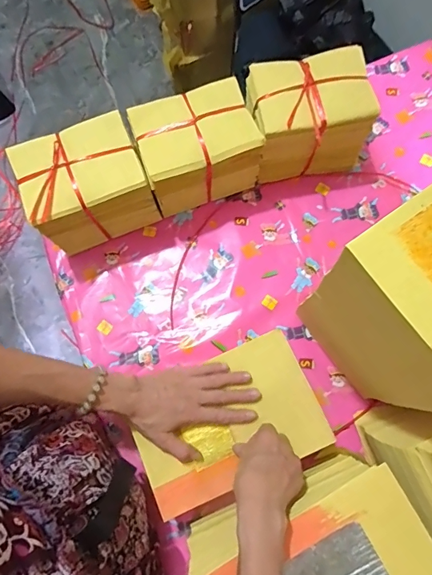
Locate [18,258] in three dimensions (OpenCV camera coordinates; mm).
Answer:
(-691, -103, 1438)

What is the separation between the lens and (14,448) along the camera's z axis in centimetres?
42.0

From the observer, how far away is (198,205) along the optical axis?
67.3 cm

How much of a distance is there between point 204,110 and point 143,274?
0.258 metres

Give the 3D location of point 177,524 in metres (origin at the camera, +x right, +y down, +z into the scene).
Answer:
(-0.053, 0.324, 0.561)

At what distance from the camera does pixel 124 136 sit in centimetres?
55.8

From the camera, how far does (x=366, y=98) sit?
56.1 cm

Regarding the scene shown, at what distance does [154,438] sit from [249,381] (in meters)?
0.139

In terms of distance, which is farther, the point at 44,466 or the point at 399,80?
the point at 399,80

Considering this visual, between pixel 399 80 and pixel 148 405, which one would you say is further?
pixel 399 80

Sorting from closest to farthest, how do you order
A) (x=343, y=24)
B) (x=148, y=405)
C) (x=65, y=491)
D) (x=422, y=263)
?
(x=422, y=263) < (x=65, y=491) < (x=148, y=405) < (x=343, y=24)

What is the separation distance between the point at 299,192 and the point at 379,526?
1.575 ft

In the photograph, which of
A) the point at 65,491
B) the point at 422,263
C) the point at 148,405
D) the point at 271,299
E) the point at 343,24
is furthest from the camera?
the point at 343,24

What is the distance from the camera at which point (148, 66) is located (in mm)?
1607

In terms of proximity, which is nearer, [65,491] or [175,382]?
[65,491]

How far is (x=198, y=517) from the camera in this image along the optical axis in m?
0.562

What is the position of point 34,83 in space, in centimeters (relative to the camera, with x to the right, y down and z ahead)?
(-71.9, -80.7, 162.2)

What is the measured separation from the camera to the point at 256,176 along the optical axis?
0.650m

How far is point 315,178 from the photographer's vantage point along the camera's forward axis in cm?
68.2

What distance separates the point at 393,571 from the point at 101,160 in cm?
59.1

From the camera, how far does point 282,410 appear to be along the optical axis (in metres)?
0.534

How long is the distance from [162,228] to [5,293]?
977 millimetres

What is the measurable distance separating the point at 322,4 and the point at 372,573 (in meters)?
1.178
